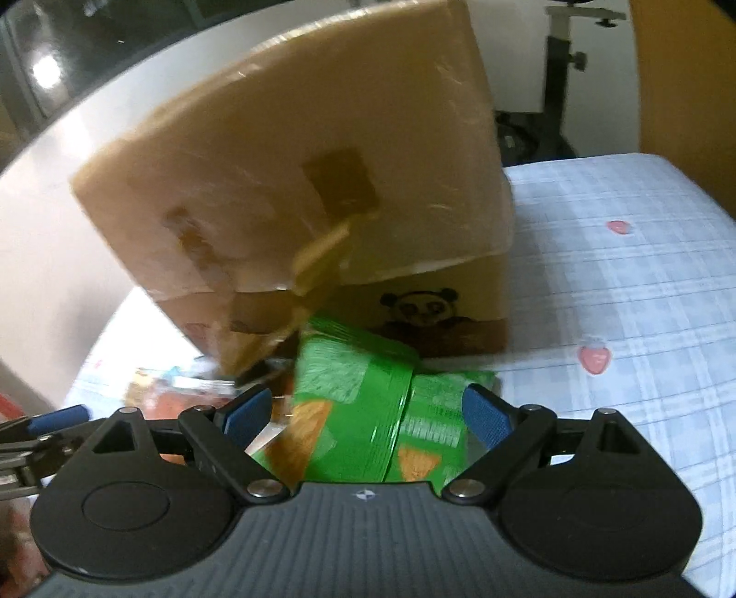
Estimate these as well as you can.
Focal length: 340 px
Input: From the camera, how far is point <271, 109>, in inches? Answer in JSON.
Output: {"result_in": 5.2}
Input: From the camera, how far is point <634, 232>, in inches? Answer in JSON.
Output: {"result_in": 10.1}
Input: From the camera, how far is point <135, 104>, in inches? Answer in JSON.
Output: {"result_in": 30.5}
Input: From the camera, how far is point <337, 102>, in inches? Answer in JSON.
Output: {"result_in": 5.0}
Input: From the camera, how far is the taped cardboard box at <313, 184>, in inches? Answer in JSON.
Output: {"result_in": 6.3}
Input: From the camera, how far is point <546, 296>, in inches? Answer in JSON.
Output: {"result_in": 9.9}
